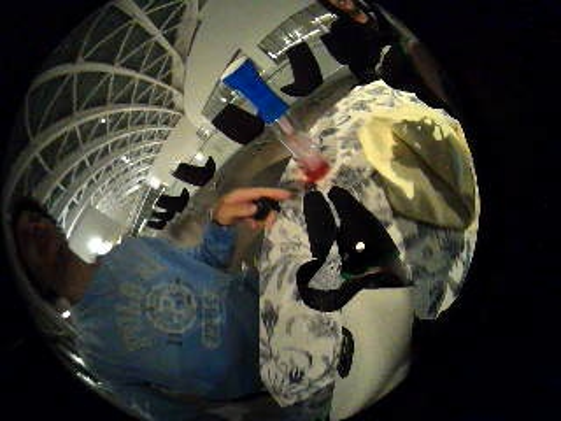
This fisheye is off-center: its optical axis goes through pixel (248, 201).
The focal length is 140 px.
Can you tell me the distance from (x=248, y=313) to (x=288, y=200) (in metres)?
0.282

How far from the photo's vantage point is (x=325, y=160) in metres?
0.252

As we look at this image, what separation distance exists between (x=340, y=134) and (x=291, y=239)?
277mm

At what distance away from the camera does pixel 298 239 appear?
0.231m

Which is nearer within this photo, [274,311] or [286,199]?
[274,311]

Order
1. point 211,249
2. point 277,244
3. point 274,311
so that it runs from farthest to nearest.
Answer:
point 211,249 → point 277,244 → point 274,311

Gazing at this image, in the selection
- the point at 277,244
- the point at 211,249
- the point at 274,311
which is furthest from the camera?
the point at 211,249

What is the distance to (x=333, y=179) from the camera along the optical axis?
0.767ft

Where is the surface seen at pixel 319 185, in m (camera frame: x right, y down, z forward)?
(0.144, -0.033, 0.256)

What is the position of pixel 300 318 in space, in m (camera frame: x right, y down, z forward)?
(0.074, 0.169, 0.147)

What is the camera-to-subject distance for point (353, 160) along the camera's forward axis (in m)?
0.214

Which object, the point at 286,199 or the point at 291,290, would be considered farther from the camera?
the point at 286,199

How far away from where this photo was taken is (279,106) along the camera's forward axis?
0.612 ft

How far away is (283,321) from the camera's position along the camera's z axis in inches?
6.34

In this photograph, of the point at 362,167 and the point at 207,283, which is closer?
the point at 362,167

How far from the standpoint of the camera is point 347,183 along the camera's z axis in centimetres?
20.6

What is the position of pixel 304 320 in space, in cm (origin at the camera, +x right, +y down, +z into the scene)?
(7.8, 16.9, 14.2)

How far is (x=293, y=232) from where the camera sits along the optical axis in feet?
0.815

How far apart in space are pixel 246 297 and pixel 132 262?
1.013 feet

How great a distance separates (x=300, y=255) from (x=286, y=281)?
51mm

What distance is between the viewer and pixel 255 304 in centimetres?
28.3

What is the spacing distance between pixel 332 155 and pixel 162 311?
503mm

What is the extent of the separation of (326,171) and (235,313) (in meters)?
0.369
